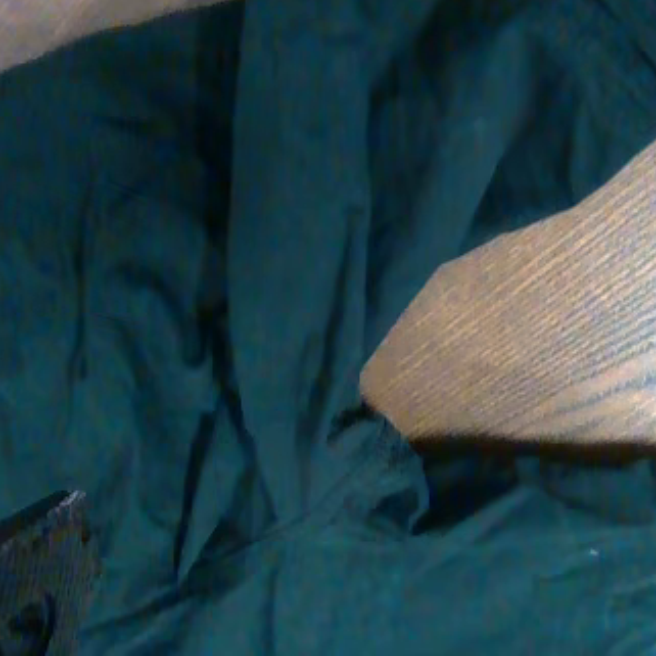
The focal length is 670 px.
**Measure the sideways offset of the black cloth at pixel column 97, row 258 from the jaws. (in cm)**
left: 13.9 cm

**Tool tip moves 40 cm along its heading. Still short of the black cloth at pixel column 97, row 258 afterwards?**
no

